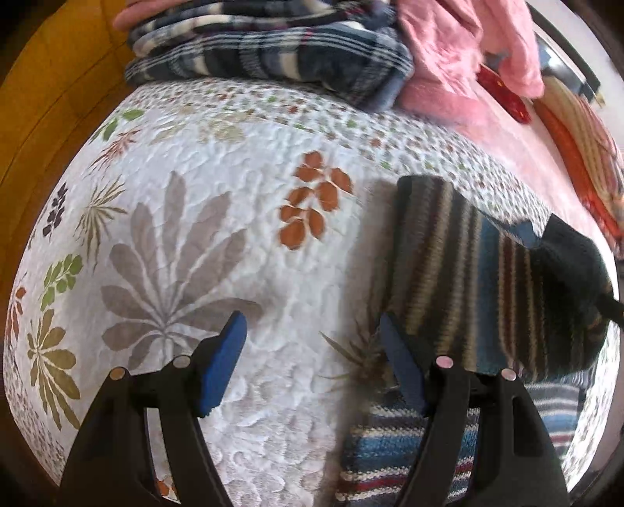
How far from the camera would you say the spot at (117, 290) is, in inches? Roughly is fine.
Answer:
6 inches
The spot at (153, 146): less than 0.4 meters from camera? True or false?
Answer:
true
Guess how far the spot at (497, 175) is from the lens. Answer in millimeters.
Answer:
267 millimeters
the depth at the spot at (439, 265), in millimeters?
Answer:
172 millimeters
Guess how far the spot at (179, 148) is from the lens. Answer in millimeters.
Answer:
209 millimeters
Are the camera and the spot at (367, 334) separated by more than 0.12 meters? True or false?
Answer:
true
